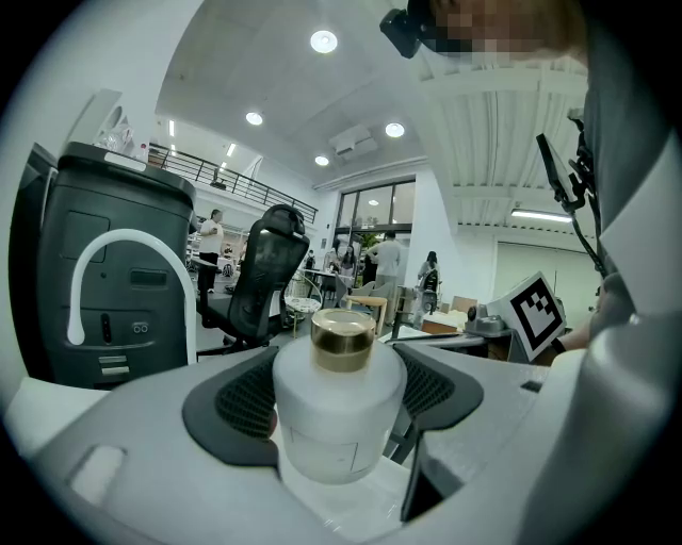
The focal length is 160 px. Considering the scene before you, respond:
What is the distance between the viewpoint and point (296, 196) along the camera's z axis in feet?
19.885

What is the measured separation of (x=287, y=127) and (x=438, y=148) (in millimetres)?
5003

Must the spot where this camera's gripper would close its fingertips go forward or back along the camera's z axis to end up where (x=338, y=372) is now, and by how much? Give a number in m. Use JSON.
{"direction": "back", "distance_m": 0.049}

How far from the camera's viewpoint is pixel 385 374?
63 millimetres

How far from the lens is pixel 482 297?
3.317 metres

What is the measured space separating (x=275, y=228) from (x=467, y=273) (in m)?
4.645

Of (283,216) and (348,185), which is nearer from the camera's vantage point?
(283,216)

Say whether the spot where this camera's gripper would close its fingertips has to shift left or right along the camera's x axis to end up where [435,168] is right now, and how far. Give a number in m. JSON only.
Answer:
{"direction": "right", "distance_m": 1.244}

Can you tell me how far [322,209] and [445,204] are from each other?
5257 mm

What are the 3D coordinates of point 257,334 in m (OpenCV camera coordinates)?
(-0.458, 0.357, 0.803)

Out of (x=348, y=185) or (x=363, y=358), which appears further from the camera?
(x=348, y=185)

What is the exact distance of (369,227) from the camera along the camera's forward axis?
5697 millimetres

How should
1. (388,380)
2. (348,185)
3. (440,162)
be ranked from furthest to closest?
1. (348,185)
2. (440,162)
3. (388,380)

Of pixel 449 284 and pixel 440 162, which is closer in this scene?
pixel 440 162

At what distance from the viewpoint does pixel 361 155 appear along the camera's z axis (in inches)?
206.56

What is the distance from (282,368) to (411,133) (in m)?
5.843

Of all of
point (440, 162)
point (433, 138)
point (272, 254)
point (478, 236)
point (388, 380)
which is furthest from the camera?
point (478, 236)

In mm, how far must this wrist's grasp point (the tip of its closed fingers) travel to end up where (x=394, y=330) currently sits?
912

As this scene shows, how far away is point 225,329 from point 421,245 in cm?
478.2

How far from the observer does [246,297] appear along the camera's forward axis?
79.7 centimetres

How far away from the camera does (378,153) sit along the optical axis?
4.902 m

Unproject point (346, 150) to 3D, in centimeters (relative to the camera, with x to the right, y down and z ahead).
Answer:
(21.3, -372.7, 431.0)

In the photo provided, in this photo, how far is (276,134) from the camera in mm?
4337

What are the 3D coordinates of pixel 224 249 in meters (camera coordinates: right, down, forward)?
(-3.673, -0.672, 4.467)

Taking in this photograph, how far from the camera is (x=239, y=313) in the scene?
74.6 cm

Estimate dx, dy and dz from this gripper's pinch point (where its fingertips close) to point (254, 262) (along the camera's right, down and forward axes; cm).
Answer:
(-43.0, -9.4, 62.8)

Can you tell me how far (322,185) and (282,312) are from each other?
6.662 metres
